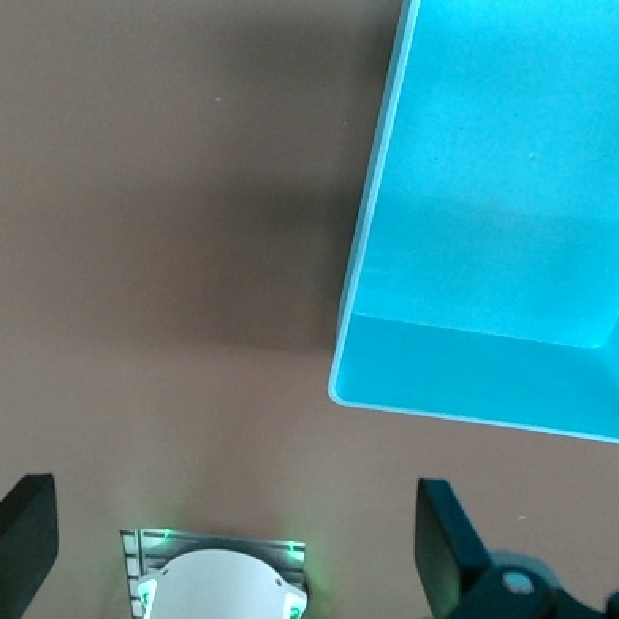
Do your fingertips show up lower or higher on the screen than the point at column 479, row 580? Higher
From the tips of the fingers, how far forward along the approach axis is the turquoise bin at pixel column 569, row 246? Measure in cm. 29.8 centimeters
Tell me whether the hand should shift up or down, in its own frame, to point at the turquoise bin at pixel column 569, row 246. Up
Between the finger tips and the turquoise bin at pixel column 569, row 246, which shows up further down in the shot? The finger tips
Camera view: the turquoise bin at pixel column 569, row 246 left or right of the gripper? Right
